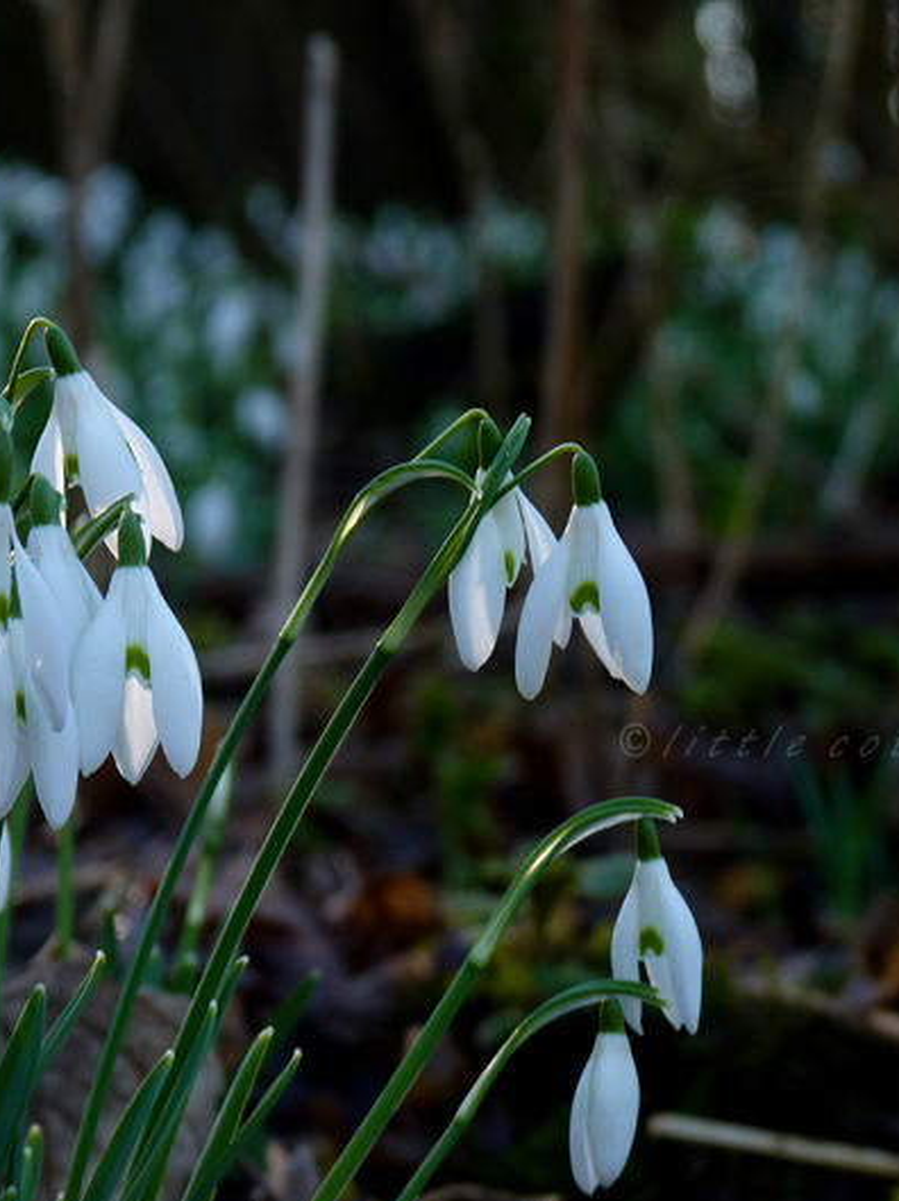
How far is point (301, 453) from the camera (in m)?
0.99
